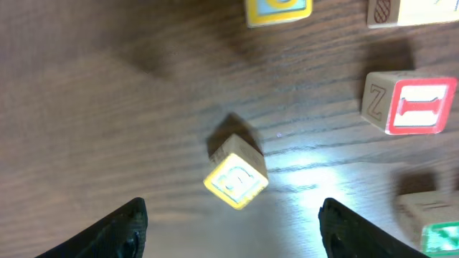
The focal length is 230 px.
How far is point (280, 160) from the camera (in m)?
0.171
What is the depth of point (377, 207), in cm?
18.2
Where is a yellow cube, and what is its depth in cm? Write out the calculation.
Location: (268, 11)
Edges: (246, 13), (310, 13)
Size in pixels = 310 - 246 = 64 px
Physical size ~ 3.0 cm
Depth = focal length * physical size / size in pixels = 230 * 3.0 / 64 = 10.8 cm
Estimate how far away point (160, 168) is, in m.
0.177
